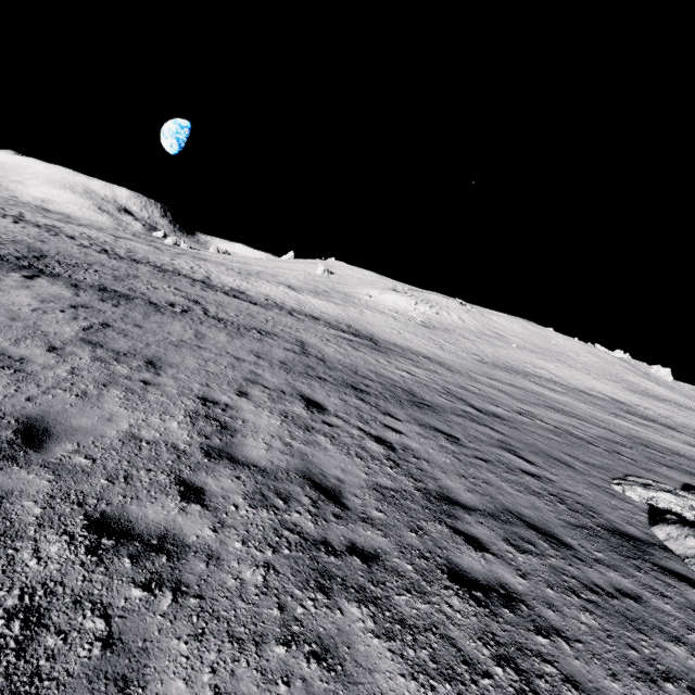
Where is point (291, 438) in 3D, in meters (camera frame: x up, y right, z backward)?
(-1.83, -1.13, -7.00)

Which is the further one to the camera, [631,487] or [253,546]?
[631,487]

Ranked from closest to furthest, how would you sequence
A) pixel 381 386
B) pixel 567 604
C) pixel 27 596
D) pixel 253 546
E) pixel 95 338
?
pixel 27 596 → pixel 253 546 → pixel 567 604 → pixel 95 338 → pixel 381 386

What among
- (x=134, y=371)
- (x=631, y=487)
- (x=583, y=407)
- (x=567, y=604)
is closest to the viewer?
(x=567, y=604)

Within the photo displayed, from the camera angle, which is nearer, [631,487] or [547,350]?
[631,487]

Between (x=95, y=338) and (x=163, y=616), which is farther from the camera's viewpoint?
(x=95, y=338)

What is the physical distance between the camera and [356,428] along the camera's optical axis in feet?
28.2

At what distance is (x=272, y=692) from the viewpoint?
2.55 meters

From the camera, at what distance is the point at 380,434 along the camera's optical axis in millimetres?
8633

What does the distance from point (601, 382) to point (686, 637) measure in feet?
152

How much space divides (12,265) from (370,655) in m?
19.9

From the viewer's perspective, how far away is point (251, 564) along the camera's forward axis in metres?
3.65

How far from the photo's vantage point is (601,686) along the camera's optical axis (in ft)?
11.1

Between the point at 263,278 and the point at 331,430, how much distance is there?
47154 millimetres

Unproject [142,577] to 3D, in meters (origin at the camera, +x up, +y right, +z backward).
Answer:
(-2.08, -1.85, -3.15)

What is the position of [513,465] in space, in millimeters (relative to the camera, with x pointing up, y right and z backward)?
(-3176, 4464, -9367)

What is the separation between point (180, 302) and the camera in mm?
18625

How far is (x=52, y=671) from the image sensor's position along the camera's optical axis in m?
2.30

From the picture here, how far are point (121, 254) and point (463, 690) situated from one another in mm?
41368

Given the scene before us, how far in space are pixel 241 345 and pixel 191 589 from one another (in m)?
10.8

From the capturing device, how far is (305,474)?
585cm

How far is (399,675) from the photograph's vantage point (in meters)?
2.93

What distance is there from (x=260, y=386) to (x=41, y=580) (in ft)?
22.1
